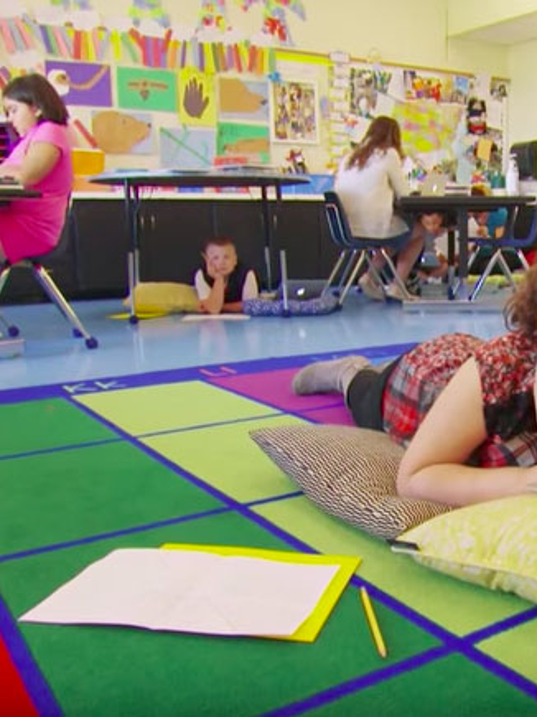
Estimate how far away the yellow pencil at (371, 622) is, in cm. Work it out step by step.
Opposite edges: (360, 585), (384, 659)
Actual span across the view ≈ 9.0 cm
Apparent span = √((384 - 360)² + (659 - 585)²) = 78 px
Focal length ≈ 820 px
Distance = focal length × actual span / apparent span = 820 × 9.0 / 78 = 94.6 cm
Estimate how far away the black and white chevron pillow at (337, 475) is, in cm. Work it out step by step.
Opposite edges: (250, 432), (448, 509)
Actual span across the view ≈ 35.9 cm
Apparent span = √((448 - 250)² + (509 - 432)²) = 212 px
Distance = focal length × actual span / apparent span = 820 × 35.9 / 212 = 138.9 cm
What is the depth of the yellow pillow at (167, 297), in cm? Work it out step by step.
Opposite edges: (125, 300), (196, 294)
Actual span across the view ≈ 38.2 cm
Apparent span = √((196 - 125)² + (300 - 294)²) = 71 px
Distance = focal length × actual span / apparent span = 820 × 38.2 / 71 = 441.2 cm
